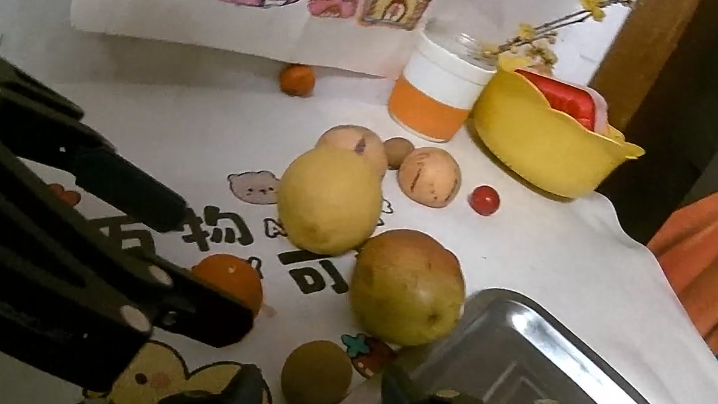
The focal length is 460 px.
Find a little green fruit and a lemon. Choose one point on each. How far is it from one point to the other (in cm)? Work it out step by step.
Little green fruit: at (317, 376), depth ≈ 17.1 cm
Lemon: at (328, 199), depth ≈ 21.7 cm
Gap in the image plane ≈ 7.4 cm
Depth gap = 21.7 - 17.1 = 4.6 cm
Total distance = sqrt(gap in the image plane^2 + depth gap^2) = sqrt(7.4^2 + 4.6^2) = 8.7 cm
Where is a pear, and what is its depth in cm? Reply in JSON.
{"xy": [407, 294], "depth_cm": 18.8}
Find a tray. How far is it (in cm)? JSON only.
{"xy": [549, 364], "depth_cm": 24.9}
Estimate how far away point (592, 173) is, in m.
0.400
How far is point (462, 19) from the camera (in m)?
0.413
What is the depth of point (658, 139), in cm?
58.4
